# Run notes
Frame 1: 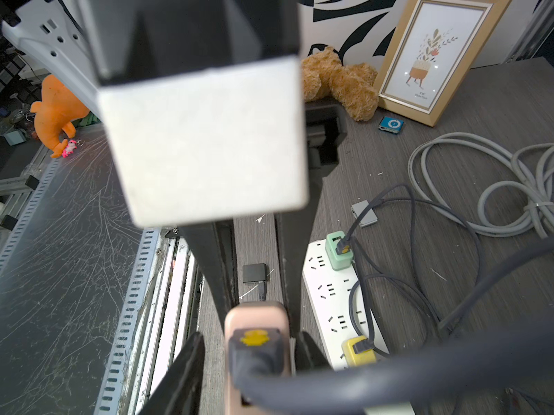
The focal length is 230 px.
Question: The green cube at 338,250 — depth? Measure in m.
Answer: 0.318 meters

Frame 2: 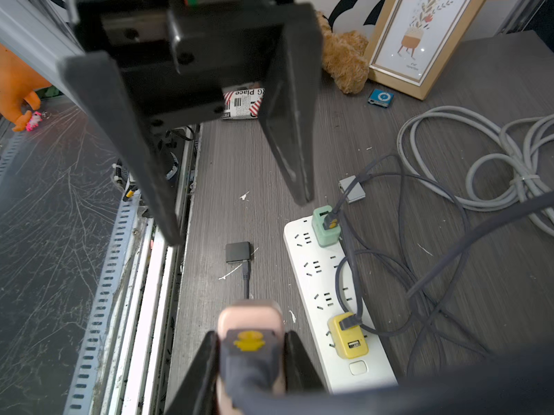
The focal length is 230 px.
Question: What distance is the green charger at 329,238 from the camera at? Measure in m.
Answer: 0.322 meters

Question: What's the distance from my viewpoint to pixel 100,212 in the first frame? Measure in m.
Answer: 0.516 meters

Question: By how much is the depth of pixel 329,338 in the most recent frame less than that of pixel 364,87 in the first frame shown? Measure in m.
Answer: 0.202 meters

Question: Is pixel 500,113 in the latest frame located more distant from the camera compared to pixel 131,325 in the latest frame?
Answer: Yes

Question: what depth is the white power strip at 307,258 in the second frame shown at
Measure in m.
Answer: 0.341 meters

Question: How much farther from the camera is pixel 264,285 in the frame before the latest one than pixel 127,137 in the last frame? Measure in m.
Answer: 0.293 meters

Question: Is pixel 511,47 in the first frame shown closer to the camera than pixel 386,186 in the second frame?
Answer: No

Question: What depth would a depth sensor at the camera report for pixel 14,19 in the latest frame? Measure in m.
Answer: 0.241 meters

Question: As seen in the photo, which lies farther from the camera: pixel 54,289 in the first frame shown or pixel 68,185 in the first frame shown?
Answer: Pixel 68,185 in the first frame shown

